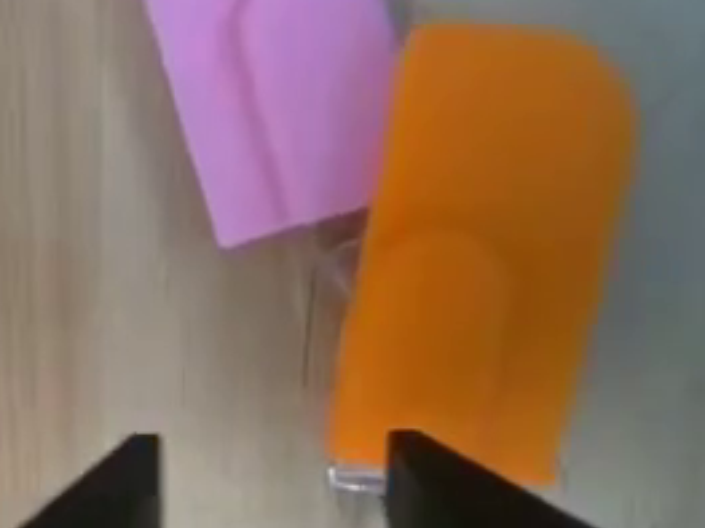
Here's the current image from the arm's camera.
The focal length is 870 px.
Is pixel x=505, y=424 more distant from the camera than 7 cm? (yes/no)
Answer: yes
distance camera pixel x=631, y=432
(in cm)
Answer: 13.5 cm
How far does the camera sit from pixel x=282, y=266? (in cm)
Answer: 12.7 cm
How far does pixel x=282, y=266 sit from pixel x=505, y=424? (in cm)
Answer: 3.8 cm
